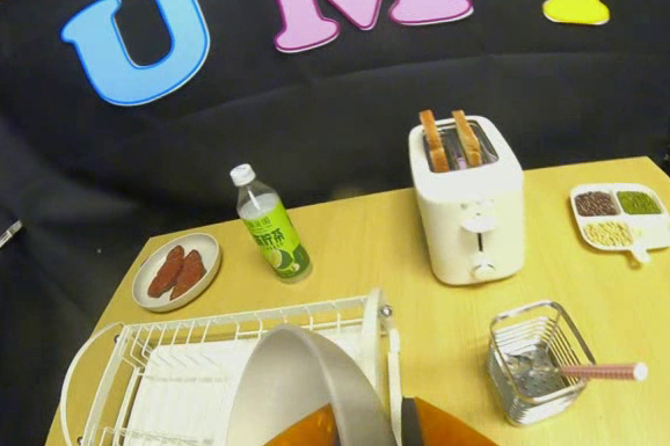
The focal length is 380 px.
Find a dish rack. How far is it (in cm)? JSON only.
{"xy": [154, 431], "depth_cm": 38.3}
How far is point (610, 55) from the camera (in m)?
0.57
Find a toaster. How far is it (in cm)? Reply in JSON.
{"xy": [468, 197], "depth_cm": 38.2}
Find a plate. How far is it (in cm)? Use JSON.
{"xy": [201, 243], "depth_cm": 67.4}
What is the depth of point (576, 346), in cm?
36.6
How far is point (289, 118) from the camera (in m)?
0.64
